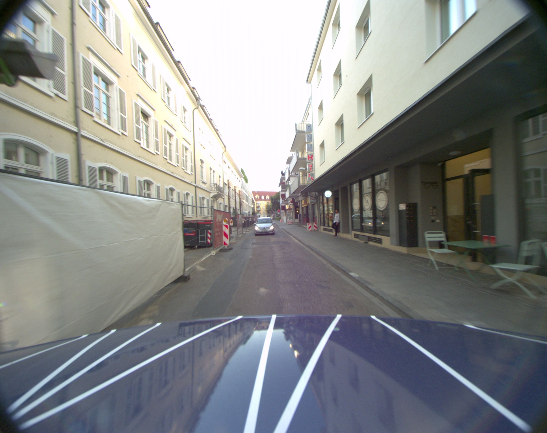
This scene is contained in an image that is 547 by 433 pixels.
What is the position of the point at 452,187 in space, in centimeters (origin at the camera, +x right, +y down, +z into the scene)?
(598, -104, 646)

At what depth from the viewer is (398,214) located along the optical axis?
695 centimetres

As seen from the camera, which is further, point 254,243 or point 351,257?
point 254,243

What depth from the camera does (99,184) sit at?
27.0 ft

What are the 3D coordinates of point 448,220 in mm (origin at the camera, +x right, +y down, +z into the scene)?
(5813, 63, 6412)

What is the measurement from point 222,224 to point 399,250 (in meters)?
7.77

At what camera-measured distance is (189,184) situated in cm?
1718

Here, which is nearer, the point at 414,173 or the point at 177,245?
the point at 177,245

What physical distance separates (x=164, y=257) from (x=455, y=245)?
338 inches

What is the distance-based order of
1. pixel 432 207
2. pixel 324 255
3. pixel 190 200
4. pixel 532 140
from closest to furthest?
pixel 532 140 < pixel 432 207 < pixel 324 255 < pixel 190 200

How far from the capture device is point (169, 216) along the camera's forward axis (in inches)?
165

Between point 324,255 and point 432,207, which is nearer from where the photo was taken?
point 432,207

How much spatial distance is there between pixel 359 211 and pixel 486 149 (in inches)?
206

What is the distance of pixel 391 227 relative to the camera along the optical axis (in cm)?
722

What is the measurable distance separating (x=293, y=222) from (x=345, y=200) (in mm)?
23804

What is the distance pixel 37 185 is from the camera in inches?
237

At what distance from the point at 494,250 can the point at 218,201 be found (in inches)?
1053

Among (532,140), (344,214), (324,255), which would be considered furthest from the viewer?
(344,214)

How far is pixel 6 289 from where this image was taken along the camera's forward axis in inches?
59.2

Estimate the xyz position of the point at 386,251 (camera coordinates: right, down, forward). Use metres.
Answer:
(4.47, 1.31, 7.69)

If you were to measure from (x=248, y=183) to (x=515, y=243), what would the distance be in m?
76.7

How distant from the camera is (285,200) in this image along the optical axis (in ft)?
143

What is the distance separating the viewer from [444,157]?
5398 millimetres
